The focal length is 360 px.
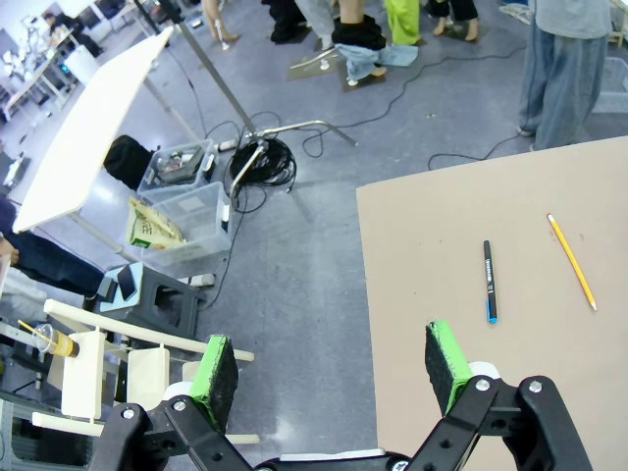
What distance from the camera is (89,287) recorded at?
1.753 m

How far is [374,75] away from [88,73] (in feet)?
13.286

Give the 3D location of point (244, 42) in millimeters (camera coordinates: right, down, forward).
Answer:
(-655, -1884, 3004)

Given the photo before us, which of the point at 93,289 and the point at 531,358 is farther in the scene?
the point at 93,289

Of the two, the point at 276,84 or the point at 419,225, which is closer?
the point at 419,225

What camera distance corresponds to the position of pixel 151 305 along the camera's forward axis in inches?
54.22

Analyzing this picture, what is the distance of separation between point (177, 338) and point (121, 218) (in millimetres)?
1460

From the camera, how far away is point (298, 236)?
5.675 ft

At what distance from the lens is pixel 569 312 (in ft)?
1.386

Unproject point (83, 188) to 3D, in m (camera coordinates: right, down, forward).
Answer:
(-0.794, -0.176, 1.046)

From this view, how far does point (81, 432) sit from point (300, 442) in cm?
83.2

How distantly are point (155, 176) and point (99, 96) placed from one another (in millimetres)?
787

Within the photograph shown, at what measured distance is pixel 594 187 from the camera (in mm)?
487

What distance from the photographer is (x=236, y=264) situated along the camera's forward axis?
1.785 metres

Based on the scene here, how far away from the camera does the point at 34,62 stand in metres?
3.777

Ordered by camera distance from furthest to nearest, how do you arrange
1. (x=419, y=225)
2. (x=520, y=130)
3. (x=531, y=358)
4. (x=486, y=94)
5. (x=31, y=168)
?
(x=31, y=168) > (x=486, y=94) > (x=520, y=130) > (x=419, y=225) > (x=531, y=358)

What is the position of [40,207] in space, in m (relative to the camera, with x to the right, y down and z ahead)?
(-1.107, -0.130, 1.139)

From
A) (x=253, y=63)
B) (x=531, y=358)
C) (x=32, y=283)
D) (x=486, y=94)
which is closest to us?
(x=531, y=358)

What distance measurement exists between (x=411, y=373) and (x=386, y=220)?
0.260m

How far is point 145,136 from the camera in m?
2.796

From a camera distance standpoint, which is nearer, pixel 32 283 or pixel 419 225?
pixel 419 225

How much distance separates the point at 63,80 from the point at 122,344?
4.998 meters

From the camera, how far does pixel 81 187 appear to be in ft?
3.462
